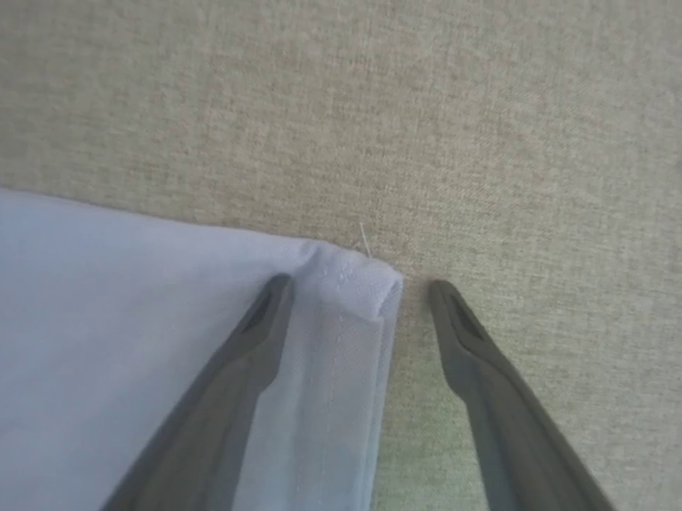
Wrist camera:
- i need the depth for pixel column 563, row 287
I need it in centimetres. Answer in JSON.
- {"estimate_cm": 11.0}
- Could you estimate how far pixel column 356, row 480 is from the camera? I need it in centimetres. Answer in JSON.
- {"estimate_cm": 10.4}
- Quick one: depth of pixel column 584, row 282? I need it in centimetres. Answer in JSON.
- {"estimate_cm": 11.0}
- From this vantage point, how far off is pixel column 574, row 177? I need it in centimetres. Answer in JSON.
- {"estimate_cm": 10.8}
